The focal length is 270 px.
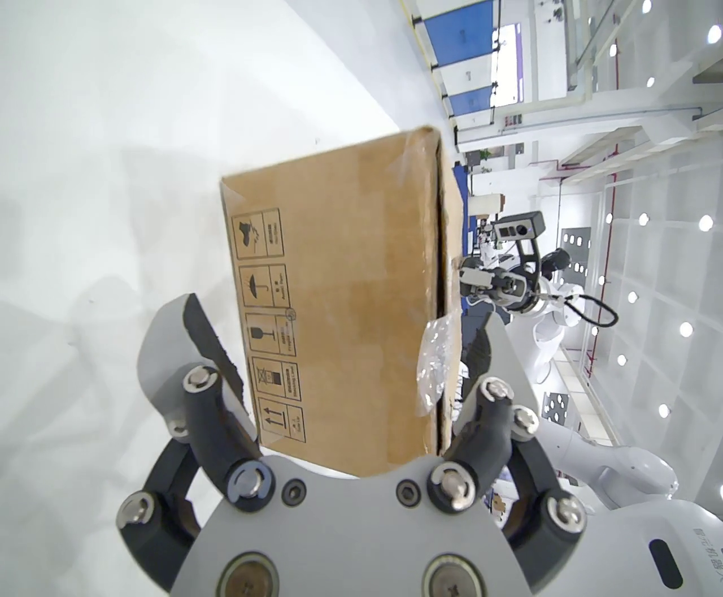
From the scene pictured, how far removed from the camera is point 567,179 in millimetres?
6017

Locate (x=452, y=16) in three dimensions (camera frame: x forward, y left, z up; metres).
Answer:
(3.287, -1.341, 3.781)

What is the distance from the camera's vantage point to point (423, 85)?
417.0 centimetres

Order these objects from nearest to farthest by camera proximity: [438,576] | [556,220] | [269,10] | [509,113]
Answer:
[438,576] < [269,10] < [509,113] < [556,220]

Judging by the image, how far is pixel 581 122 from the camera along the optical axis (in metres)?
4.464

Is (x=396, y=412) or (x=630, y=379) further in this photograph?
(x=630, y=379)

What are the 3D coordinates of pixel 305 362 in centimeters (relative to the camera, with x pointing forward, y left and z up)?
(20.9, 3.5, -4.5)

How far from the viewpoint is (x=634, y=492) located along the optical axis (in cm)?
45.3

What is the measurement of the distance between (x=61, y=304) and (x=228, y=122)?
0.177 metres

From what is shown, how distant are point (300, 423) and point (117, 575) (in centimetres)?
14.1

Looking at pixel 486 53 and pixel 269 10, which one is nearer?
pixel 269 10

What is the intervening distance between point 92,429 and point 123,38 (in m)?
0.223

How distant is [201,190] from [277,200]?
0.057 metres

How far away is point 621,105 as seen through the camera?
413.2 cm

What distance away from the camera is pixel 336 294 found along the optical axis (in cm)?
18.6

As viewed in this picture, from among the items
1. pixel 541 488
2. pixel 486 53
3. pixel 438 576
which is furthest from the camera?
pixel 486 53

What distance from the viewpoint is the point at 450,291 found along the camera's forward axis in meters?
0.168

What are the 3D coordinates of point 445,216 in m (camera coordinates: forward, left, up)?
(0.154, -0.054, 0.050)

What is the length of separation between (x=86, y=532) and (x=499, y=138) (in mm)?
6895

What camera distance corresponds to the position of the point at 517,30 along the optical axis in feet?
14.702

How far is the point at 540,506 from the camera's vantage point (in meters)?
0.063

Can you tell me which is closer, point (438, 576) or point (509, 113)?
point (438, 576)

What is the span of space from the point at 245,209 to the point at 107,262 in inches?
3.79
